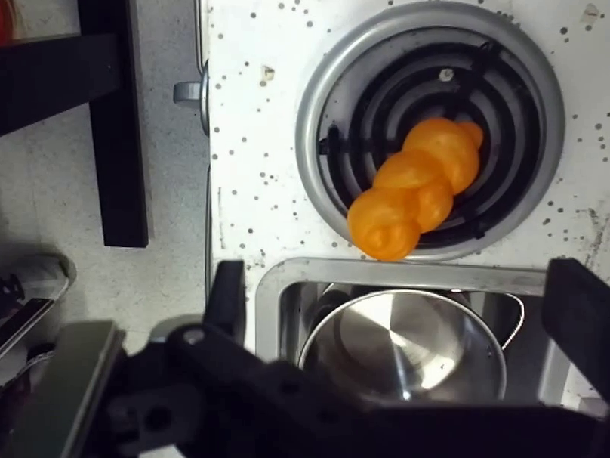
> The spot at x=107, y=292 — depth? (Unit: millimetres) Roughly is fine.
approx. 1019 millimeters
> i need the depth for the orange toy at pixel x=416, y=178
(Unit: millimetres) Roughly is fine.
approx. 258 millimeters
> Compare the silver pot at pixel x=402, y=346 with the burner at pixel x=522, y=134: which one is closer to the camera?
the burner
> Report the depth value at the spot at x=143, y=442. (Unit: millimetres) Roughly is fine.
approx. 113 millimeters
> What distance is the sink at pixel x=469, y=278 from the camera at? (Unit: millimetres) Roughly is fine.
approx. 317 millimeters
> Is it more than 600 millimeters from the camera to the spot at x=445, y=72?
no
